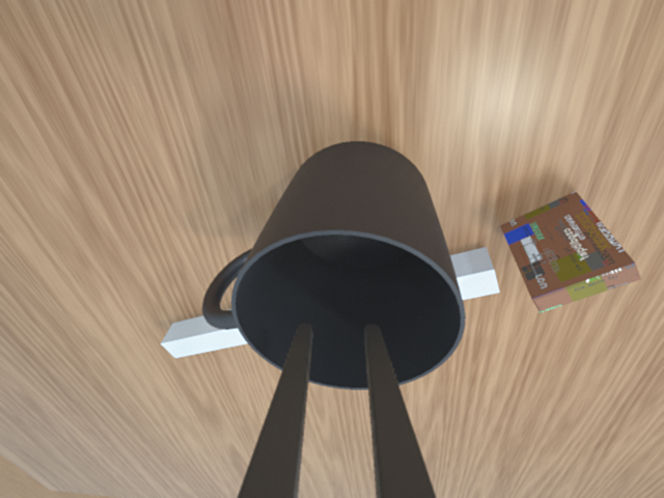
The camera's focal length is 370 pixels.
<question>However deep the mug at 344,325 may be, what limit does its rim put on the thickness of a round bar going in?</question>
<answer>96 mm</answer>
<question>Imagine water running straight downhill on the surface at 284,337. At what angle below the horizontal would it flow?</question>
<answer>88 deg</answer>
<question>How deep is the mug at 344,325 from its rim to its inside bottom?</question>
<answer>89 mm</answer>
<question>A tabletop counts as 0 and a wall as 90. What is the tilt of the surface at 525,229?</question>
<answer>90 deg</answer>
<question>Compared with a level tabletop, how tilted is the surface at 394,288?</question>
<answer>86 deg</answer>
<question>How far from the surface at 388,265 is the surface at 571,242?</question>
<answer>104 mm</answer>
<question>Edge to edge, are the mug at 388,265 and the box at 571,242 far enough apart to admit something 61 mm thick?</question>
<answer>No</answer>
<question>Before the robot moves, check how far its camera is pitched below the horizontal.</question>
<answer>52 deg</answer>
